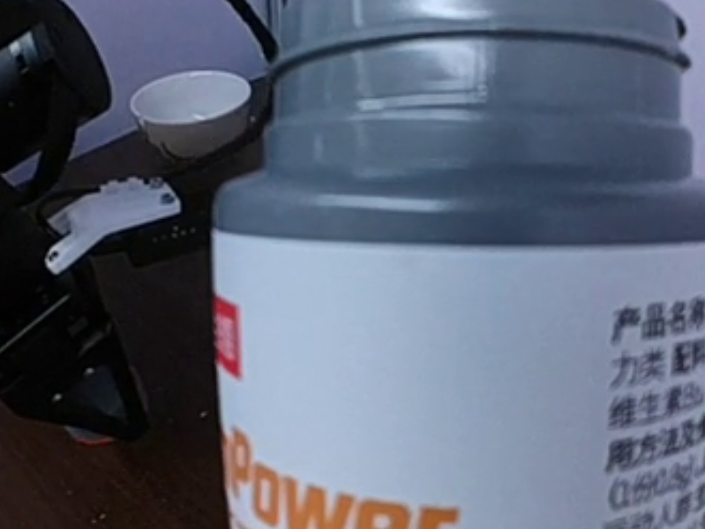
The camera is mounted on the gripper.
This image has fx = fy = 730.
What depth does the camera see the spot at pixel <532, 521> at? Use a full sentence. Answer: In camera coordinates, the spot at pixel <532, 521> has a depth of 52 millimetres.
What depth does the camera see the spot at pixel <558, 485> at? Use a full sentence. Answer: In camera coordinates, the spot at pixel <558, 485> has a depth of 52 millimetres.
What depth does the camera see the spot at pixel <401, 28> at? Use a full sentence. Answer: In camera coordinates, the spot at pixel <401, 28> has a depth of 58 millimetres.
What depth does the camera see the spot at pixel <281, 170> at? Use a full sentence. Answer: In camera coordinates, the spot at pixel <281, 170> has a depth of 65 millimetres.
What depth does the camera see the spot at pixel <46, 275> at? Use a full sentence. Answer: In camera coordinates, the spot at pixel <46, 275> has a depth of 329 millimetres.
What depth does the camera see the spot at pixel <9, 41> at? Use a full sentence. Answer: In camera coordinates, the spot at pixel <9, 41> has a depth of 264 millimetres.
